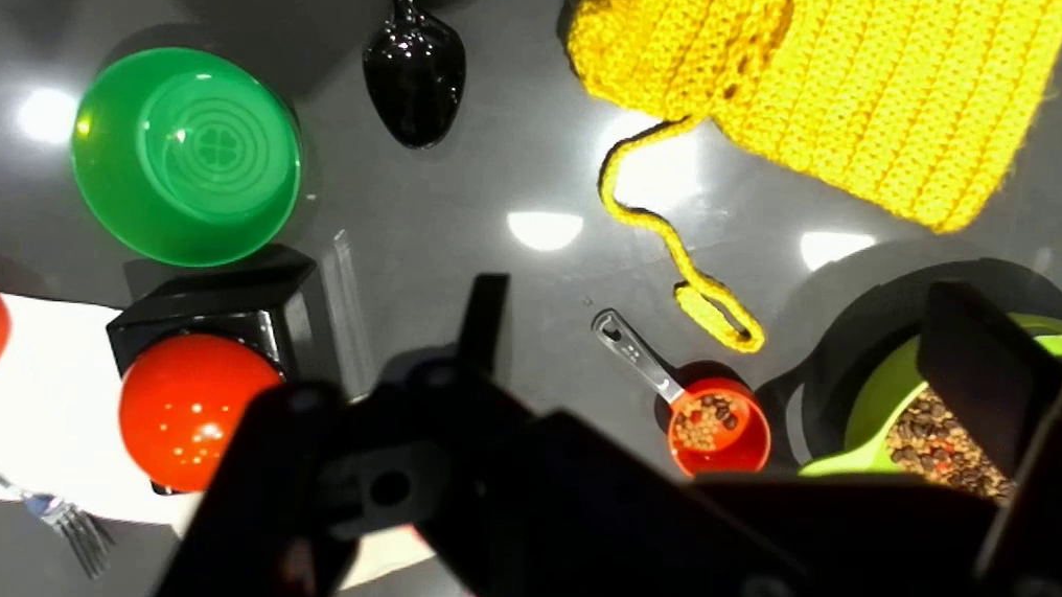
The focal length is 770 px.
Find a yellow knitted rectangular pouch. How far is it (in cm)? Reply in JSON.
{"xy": [832, 12], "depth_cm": 42.7}
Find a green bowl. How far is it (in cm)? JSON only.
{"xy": [186, 147], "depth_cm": 45.1}
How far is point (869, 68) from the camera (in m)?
0.436
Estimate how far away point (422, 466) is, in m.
0.114
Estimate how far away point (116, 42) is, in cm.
43.8
